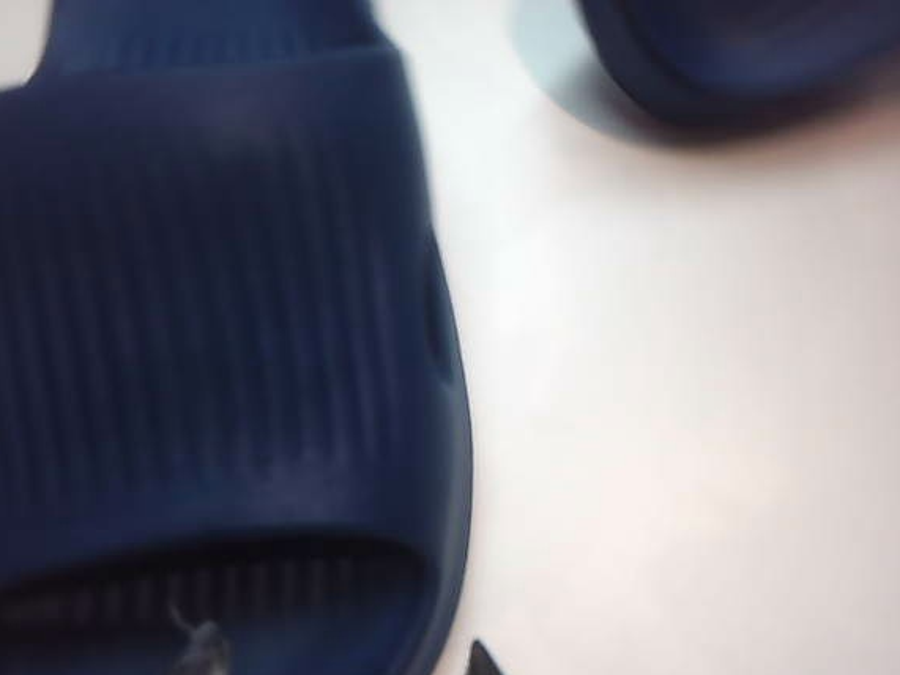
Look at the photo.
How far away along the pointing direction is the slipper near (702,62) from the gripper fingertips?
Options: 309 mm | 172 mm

172 mm

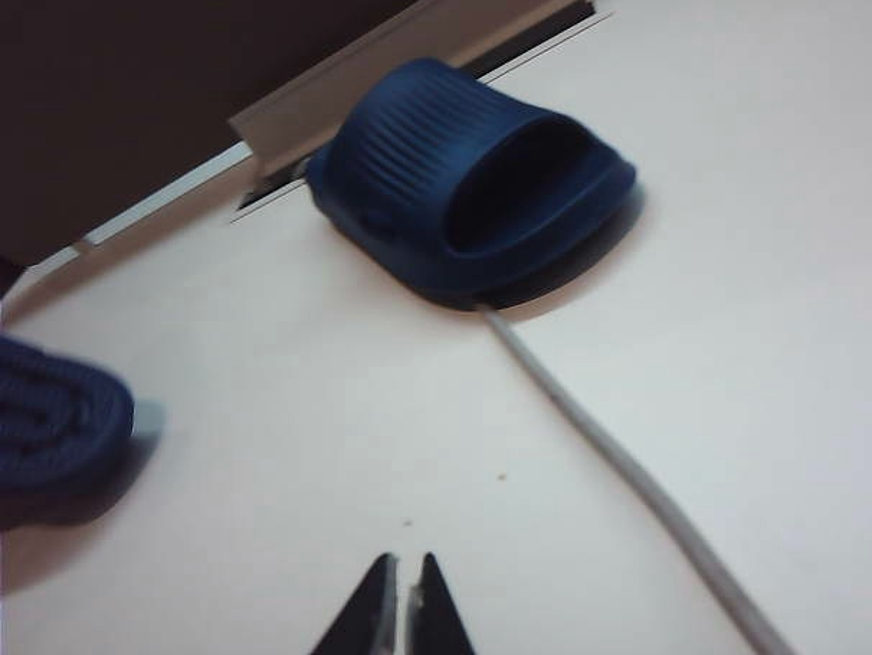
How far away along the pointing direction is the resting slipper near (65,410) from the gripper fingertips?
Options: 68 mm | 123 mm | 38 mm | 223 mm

223 mm

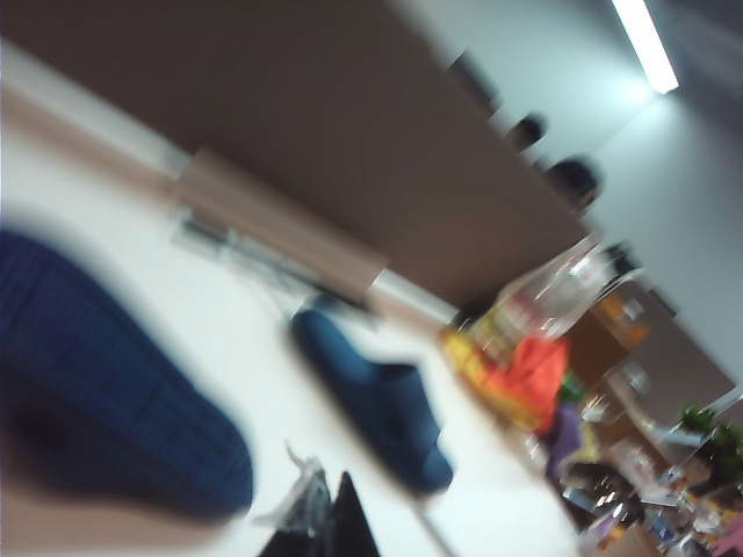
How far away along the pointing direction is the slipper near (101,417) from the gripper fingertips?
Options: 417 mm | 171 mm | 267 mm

171 mm

